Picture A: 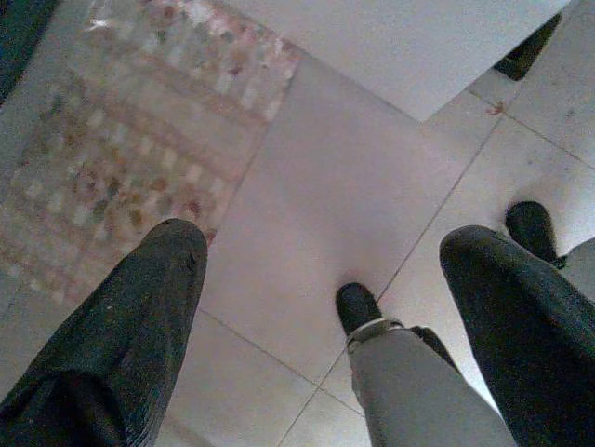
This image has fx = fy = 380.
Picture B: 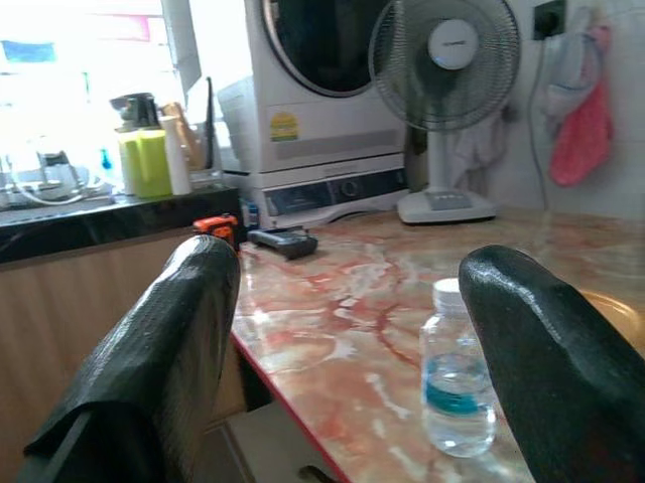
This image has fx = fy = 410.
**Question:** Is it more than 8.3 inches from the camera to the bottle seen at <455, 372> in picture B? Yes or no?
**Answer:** Yes

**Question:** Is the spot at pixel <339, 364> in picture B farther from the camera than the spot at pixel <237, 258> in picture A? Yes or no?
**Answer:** No

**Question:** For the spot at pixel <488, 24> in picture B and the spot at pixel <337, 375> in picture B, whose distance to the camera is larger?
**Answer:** The spot at pixel <488, 24> in picture B

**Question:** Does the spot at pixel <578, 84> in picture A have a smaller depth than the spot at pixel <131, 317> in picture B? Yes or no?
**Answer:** No

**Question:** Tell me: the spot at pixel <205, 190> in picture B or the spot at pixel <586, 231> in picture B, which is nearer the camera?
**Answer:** The spot at pixel <586, 231> in picture B

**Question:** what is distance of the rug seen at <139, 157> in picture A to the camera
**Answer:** 26.9 inches

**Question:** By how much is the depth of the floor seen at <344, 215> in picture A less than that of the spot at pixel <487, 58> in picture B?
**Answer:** 9.2 inches

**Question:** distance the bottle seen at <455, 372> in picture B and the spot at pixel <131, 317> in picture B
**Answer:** 10.4 inches

